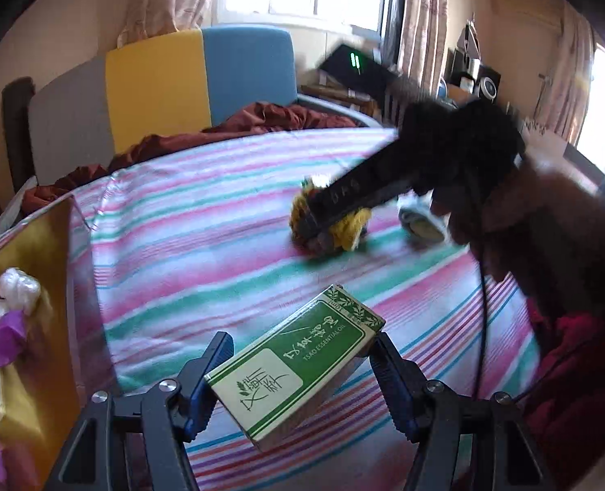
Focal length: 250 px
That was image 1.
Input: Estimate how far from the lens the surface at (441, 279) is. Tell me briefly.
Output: The depth at the surface at (441, 279) is 19.4 cm.
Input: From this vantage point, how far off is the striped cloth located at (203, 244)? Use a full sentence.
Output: Measured from the camera, the striped cloth located at (203, 244) is 20.6 cm away.
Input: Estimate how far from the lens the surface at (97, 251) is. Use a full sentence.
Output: The camera's distance to the surface at (97, 251) comes out to 19.2 cm.
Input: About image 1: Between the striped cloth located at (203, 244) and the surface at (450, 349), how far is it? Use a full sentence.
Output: The distance from the surface at (450, 349) to the striped cloth located at (203, 244) is 21.3 cm.
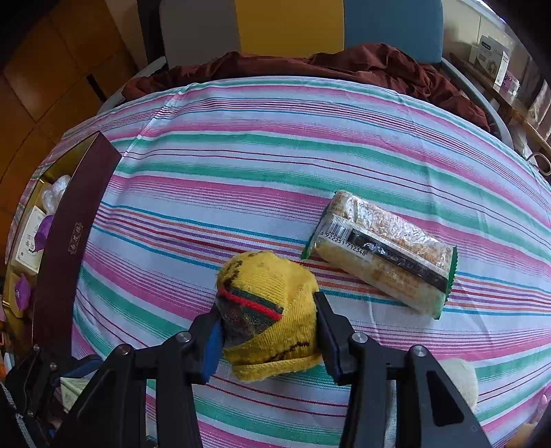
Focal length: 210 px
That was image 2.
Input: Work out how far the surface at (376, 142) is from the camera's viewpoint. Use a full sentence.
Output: The camera is separated from the surface at (376, 142) by 17.1 cm.
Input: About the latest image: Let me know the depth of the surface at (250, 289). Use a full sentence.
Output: Looking through the camera, the surface at (250, 289) is about 8.9 cm away.
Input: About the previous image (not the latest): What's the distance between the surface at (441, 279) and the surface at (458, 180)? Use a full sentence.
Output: The surface at (441, 279) and the surface at (458, 180) are 12.7 cm apart.
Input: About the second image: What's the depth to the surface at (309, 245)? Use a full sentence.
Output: The distance from the camera to the surface at (309, 245) is 13.1 cm.
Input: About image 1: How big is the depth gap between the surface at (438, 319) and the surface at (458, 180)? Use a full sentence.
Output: The surface at (438, 319) is farther from the camera than the surface at (458, 180) by 6.7 cm.
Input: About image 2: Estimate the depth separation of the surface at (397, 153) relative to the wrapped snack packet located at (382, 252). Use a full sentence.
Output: Relative to the wrapped snack packet located at (382, 252), the surface at (397, 153) is further back by 5.0 cm.
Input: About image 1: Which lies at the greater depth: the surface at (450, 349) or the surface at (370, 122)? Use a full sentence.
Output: Out of the surface at (450, 349) and the surface at (370, 122), the one further from the camera is the surface at (370, 122).
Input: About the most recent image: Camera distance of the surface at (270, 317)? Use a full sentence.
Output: Seen from the camera, the surface at (270, 317) lies at a depth of 8.6 cm.
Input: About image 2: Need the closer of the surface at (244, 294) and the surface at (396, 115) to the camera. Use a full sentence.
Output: Comparing the surface at (244, 294) and the surface at (396, 115), the smaller distance from the camera belongs to the surface at (244, 294).
